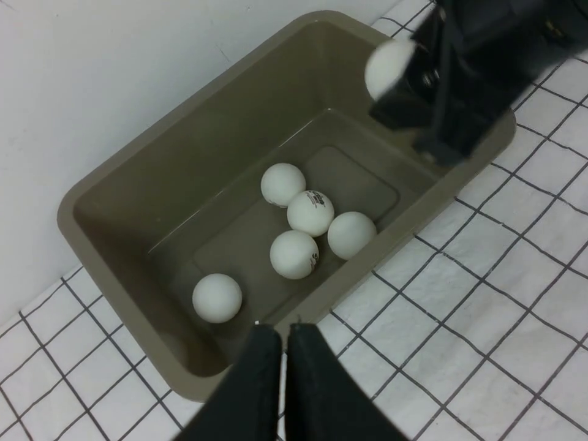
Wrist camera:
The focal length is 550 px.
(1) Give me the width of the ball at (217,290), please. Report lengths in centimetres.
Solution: About 3.9 centimetres
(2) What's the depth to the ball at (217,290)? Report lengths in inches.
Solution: About 17.0 inches
